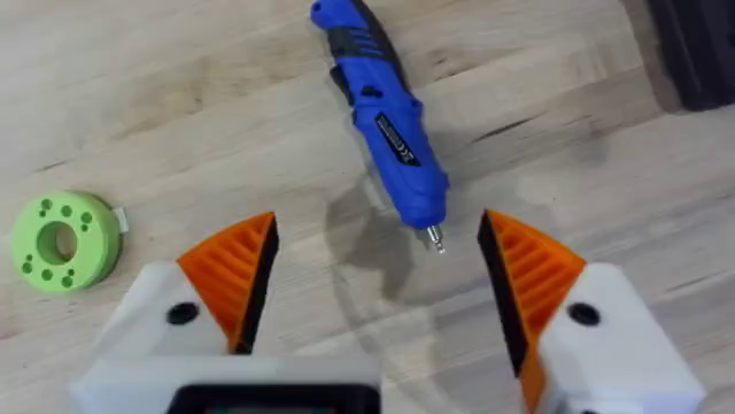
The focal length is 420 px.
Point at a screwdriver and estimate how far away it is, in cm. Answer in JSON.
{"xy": [365, 74], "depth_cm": 33.0}
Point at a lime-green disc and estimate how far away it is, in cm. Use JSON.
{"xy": [70, 213], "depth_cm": 36.9}
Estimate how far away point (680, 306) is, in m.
0.35
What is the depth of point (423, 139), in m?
0.33
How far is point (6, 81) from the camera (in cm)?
38.9
